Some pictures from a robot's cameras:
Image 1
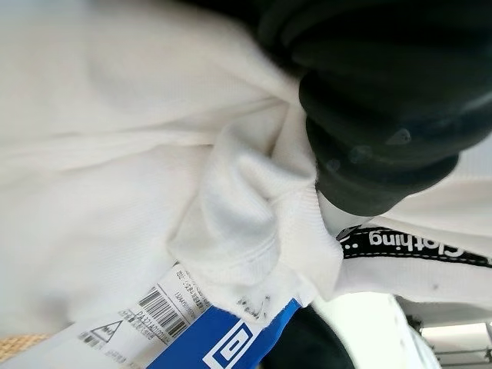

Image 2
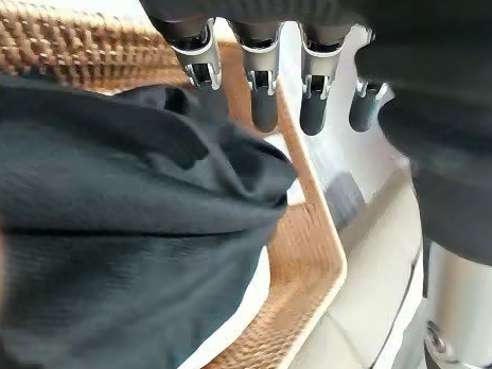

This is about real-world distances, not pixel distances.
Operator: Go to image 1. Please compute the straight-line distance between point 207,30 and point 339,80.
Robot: 45 mm
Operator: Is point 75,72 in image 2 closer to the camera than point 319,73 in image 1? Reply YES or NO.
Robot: NO
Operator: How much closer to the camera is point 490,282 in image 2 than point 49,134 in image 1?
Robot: 29 mm
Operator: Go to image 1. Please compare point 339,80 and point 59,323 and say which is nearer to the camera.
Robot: Point 339,80
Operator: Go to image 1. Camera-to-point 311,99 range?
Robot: 80 mm
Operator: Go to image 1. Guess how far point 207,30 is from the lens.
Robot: 79 mm
